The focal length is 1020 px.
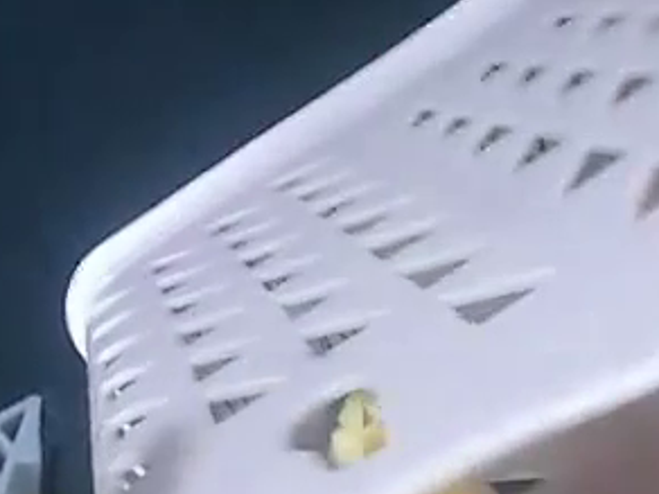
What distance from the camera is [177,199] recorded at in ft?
0.881

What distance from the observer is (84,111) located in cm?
27.5

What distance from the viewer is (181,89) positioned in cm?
27.7

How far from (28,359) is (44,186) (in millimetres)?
48

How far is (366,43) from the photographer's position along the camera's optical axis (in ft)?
0.920

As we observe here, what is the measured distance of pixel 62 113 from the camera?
0.902 ft

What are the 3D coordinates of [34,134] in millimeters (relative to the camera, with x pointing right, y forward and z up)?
(-80, 274, 31)

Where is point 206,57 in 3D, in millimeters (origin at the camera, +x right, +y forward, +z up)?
(-33, 279, 52)

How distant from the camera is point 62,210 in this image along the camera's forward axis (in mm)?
271

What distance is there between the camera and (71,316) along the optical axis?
0.261m

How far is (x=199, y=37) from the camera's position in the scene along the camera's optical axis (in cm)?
27.9

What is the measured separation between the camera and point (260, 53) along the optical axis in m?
0.279

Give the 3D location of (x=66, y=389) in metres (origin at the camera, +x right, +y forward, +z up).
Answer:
(-0.069, 0.263, -0.038)
